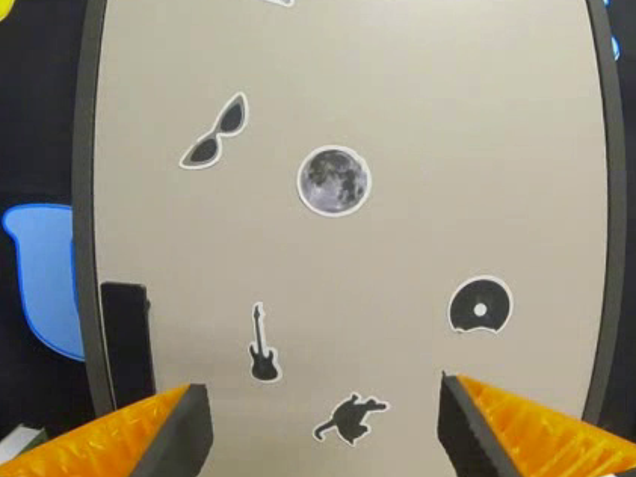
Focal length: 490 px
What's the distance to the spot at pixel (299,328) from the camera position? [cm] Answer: 29.8 cm
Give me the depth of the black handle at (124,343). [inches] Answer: 11.6 in
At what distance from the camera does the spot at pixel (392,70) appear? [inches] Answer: 11.0 in
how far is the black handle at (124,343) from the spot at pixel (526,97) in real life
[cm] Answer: 31.0 cm
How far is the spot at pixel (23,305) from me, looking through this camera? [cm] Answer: 67.6 cm
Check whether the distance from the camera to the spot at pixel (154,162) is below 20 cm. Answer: No
